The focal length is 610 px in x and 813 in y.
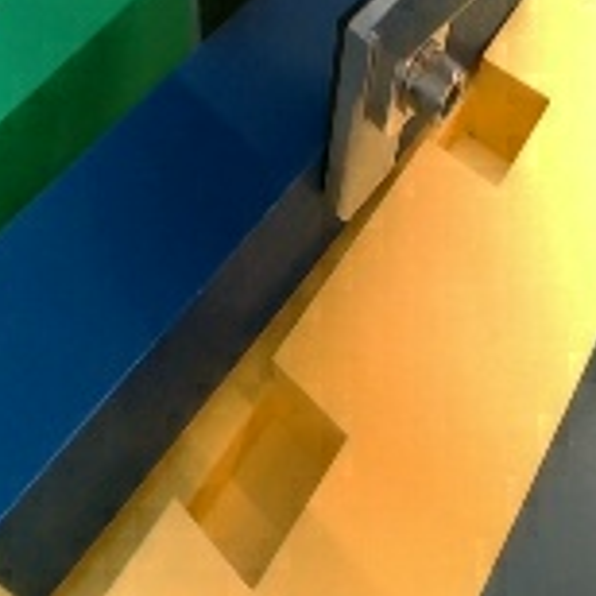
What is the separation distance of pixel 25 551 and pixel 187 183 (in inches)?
2.29

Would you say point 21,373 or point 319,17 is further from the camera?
point 319,17

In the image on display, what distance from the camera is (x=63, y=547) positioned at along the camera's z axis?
117 mm

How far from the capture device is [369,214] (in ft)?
0.569

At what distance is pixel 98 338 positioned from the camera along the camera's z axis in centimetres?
10.4

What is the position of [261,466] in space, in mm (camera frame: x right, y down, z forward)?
(-10, 33, 161)

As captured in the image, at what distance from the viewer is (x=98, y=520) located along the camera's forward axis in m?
0.125

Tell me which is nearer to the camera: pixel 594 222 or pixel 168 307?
pixel 168 307

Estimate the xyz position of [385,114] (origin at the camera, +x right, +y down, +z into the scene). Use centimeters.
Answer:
(1.6, -2.6, 11.2)

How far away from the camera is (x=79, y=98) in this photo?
0.159 m

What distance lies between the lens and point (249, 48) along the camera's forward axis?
0.442ft

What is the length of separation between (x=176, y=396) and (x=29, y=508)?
0.035m

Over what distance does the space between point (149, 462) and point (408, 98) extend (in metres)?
0.078

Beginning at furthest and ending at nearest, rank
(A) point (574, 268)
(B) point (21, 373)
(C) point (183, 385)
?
(A) point (574, 268) > (C) point (183, 385) > (B) point (21, 373)

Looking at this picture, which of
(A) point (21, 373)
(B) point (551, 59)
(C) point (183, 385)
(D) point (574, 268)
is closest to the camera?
(A) point (21, 373)

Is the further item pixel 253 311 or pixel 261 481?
pixel 261 481

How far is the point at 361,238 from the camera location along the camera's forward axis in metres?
0.162

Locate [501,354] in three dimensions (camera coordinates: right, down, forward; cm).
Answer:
(4.8, 1.0, 15.0)

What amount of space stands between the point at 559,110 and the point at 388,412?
0.299ft

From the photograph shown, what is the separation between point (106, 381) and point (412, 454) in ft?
0.232

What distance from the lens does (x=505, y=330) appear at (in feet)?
0.500

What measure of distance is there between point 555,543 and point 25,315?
157 millimetres

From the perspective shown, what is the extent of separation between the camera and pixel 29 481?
3.68 inches
